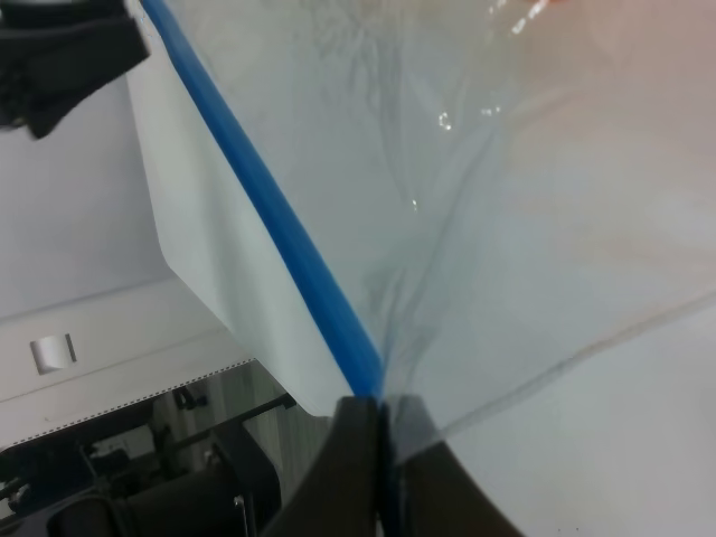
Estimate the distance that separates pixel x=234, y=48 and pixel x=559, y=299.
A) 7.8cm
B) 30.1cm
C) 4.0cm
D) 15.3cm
B)
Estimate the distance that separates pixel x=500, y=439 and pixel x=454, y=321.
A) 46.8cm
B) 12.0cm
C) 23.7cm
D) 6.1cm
D)
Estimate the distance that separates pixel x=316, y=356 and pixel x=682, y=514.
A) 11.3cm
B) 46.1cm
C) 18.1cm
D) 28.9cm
D)
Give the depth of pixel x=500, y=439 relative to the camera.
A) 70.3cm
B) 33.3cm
B)
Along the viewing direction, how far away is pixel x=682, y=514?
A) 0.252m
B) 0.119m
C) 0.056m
A)
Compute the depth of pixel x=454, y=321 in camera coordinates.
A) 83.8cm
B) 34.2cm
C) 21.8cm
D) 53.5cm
B)
